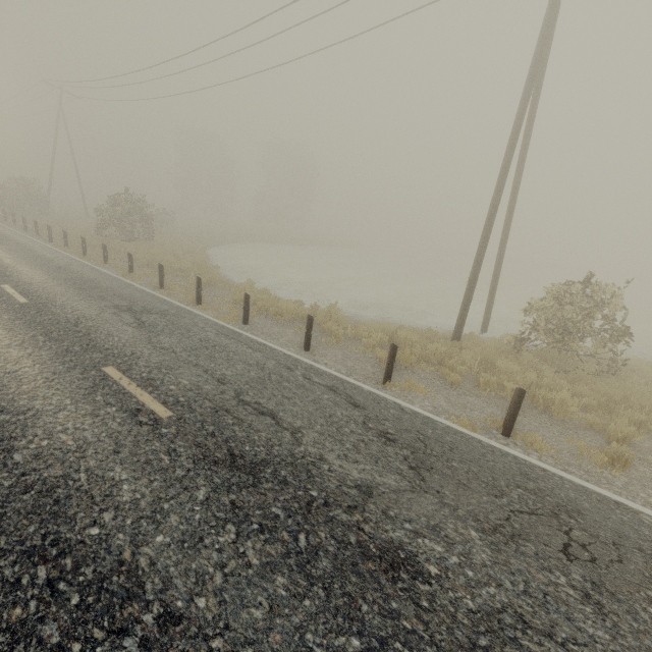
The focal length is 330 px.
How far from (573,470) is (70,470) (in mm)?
7606

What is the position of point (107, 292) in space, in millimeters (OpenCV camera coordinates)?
(-7421, -1124, 11070)

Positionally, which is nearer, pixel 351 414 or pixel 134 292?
pixel 351 414

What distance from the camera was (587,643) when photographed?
2.94 meters

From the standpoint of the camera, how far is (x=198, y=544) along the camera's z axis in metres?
3.33

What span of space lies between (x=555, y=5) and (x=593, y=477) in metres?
11.4

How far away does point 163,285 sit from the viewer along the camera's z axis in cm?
1322

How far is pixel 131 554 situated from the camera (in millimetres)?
3166

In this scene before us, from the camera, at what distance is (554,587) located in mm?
3387

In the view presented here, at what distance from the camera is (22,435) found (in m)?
4.45

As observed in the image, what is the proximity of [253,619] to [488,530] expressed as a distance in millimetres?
2844

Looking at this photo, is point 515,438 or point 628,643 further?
point 515,438

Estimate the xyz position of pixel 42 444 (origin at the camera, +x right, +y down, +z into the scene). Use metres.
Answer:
(-3.77, 1.58, 4.34)

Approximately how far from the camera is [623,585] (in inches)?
139

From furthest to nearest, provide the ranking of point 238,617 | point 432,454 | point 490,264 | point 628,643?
point 490,264 → point 432,454 → point 628,643 → point 238,617

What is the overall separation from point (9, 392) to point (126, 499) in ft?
11.1

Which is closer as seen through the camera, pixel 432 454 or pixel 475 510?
pixel 475 510

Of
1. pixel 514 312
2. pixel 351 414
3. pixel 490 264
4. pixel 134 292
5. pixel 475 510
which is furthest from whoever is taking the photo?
pixel 490 264

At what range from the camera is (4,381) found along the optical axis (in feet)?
18.2

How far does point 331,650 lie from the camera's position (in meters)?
2.65

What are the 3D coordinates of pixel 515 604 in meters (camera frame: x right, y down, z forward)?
(1.85, 2.71, 3.17)

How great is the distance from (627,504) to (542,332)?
5857mm
